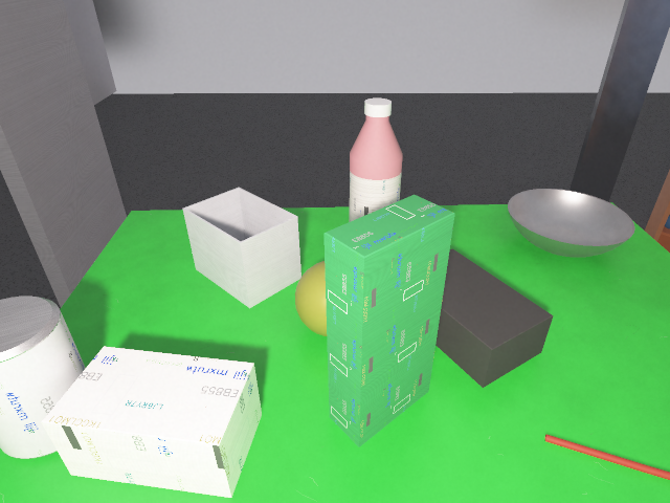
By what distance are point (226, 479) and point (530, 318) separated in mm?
296

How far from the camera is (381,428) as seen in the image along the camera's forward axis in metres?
0.388

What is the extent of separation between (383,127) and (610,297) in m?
0.334

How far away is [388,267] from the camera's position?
295mm

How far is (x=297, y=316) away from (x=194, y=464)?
0.208 meters

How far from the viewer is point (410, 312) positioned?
1.108ft

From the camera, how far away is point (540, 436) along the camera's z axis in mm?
380

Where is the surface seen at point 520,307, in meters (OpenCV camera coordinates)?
(0.182, 0.054, 0.441)

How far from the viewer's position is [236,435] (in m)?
0.342

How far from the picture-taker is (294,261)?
0.551 metres

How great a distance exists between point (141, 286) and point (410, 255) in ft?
1.255

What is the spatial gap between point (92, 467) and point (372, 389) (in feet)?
0.706

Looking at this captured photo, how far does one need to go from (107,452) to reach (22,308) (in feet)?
0.413

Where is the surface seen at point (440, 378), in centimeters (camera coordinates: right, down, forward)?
(10.1, 12.1, 43.4)

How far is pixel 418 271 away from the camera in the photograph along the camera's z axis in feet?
1.051

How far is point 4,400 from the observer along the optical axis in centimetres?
33.7

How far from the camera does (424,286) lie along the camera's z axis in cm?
33.5

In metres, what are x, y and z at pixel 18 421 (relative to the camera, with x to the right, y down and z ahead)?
(-0.230, 0.124, 0.350)
